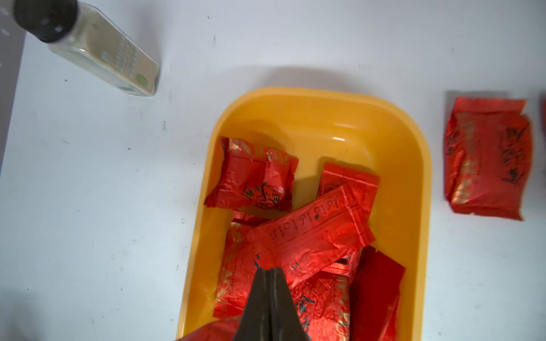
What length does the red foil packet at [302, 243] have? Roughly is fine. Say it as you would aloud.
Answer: Four inches.
